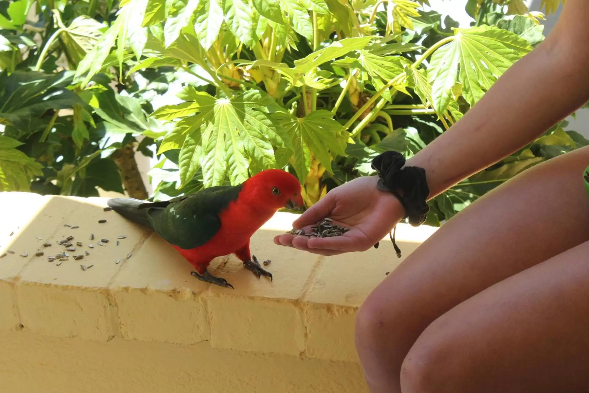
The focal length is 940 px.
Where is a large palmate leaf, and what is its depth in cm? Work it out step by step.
Position in the image: (224, 135)
Endpoints: (166, 135), (286, 137)
Size in pixels = √((286 − 166)² + (137 − 135)²) = 120 px
Actual size ≈ 18.1 cm
Distance from the camera = focal length × actual size ÷ size in pixels = 940 × 18.1 ÷ 120 = 141.8 cm
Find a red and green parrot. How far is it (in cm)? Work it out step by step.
Position in the image: (217, 219)
Endpoints: (119, 213), (301, 204)
Size in pixels = √((301 − 119)² + (213 − 204)²) = 182 px
Actual size ≈ 23.9 cm
Distance from the camera = focal length × actual size ÷ size in pixels = 940 × 23.9 ÷ 182 = 123.4 cm
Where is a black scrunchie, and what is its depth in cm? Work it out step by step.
Position in the image: (404, 184)
Endpoints: (382, 153), (426, 218)
Size in pixels = √((426 − 382)² + (218 − 153)²) = 78 px
Actual size ≈ 9.7 cm
Distance from the camera = focal length × actual size ÷ size in pixels = 940 × 9.7 ÷ 78 = 116.9 cm
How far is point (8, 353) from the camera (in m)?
1.393
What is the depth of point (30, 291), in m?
1.299
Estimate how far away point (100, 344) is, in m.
1.347
